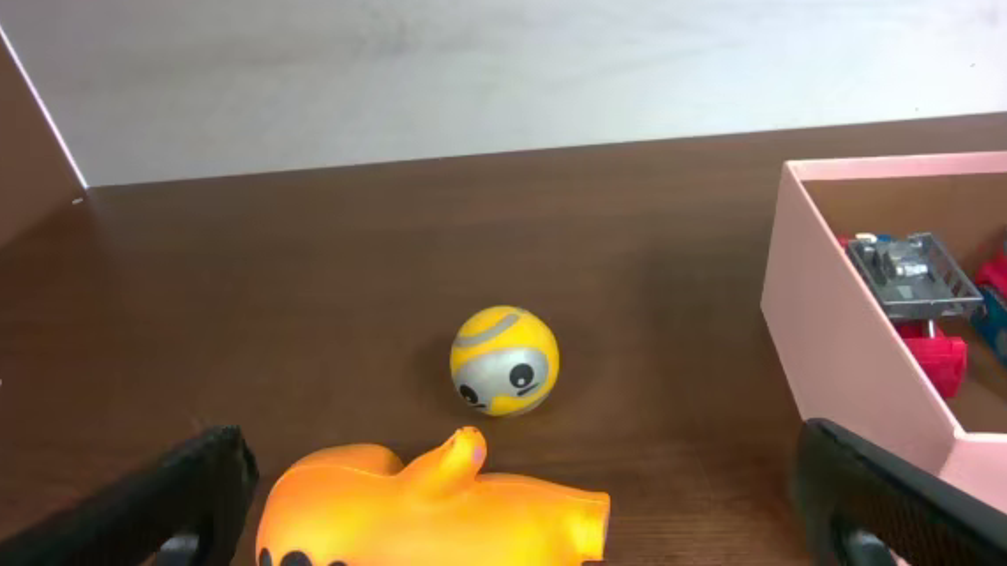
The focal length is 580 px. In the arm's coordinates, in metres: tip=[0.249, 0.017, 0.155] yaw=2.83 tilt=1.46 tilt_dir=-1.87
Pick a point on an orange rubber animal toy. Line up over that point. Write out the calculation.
Orange rubber animal toy: pixel (429, 505)
Where the gripper would land: below the picture
Gap right in the picture ≈ -0.044 m
Gap up in the picture ≈ 0.061 m
Picture right, in the arm's axes = (cos(yaw), sin(yaw)) = (cos(2.83), sin(2.83)) = (-0.952, 0.307)
Picture up, in the arm's axes = (-sin(yaw), cos(yaw)) = (-0.307, -0.952)
Move = gap right · picture right + gap up · picture up = -0.044 · (-0.952, 0.307) + 0.061 · (-0.307, -0.952) = (0.023, -0.072) m
Goal = tip + move = (0.249, 0.017) + (0.023, -0.072) = (0.272, -0.055) m
Length of the move = √(0.023² + (-0.072)²) = 0.076 m
Lined up already (within 0.02 m)? 0.076 ≥ 0.02, so no
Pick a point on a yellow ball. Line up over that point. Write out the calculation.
Yellow ball: pixel (505, 360)
Where the gripper would land: below the picture
Gap right in the picture ≈ -0.022 m
Gap up in the picture ≈ 0.155 m
Picture right, in the arm's axes = (cos(yaw), sin(yaw)) = (cos(2.83), sin(2.83)) = (-0.952, 0.307)
Picture up, in the arm's axes = (-sin(yaw), cos(yaw)) = (-0.307, -0.952)
Move = gap right · picture right + gap up · picture up = -0.022 · (-0.952, 0.307) + 0.155 · (-0.307, -0.952) = (-0.027, -0.154) m
Goal = tip + move = (0.249, 0.017) + (-0.027, -0.154) = (0.222, -0.137) m
Length of the move = √((-0.027)² + (-0.154)²) = 0.156 m
Lined up already (within 0.02 m)? 0.156 ≥ 0.02, so no
